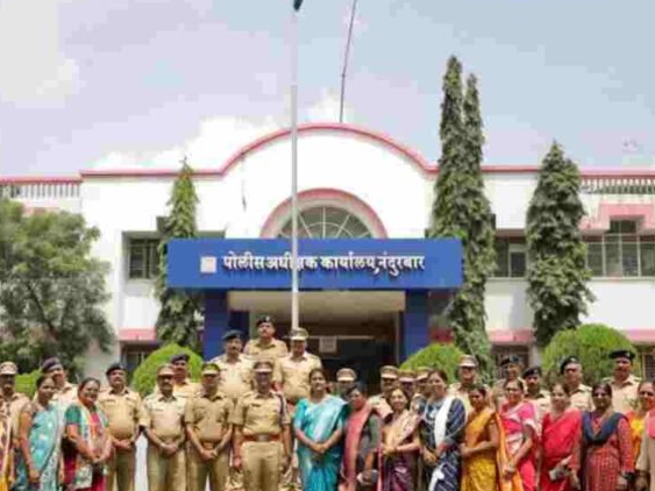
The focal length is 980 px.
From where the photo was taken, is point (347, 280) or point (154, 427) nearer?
point (154, 427)

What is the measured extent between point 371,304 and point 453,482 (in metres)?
14.3

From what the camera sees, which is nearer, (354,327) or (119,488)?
(119,488)

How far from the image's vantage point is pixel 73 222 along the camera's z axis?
22670mm

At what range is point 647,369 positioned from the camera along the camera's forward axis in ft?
77.8

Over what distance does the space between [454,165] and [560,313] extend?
416 cm

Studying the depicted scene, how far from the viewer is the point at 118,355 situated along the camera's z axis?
2362cm

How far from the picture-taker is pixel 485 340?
888 inches

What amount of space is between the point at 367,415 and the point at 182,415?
1.68m

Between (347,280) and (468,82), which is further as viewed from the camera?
(468,82)

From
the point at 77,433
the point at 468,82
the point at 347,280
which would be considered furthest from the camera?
the point at 468,82

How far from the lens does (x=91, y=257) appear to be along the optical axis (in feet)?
76.4

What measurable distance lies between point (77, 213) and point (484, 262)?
32.2 ft

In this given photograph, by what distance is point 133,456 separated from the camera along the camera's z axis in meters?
8.83

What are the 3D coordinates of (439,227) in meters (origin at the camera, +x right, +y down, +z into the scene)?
(2.59, -0.42, 22.86)

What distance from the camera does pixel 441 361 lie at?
17666mm

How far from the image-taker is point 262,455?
872 centimetres

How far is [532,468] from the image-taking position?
322 inches

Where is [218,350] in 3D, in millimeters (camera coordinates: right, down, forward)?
(-2227, 2141, 19896)

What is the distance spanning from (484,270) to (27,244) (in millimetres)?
10427

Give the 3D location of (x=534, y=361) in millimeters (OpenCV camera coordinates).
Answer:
(4916, 2749, 23590)

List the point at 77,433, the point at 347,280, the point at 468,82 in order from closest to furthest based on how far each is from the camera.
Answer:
the point at 77,433
the point at 347,280
the point at 468,82

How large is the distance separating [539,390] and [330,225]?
48.5 feet
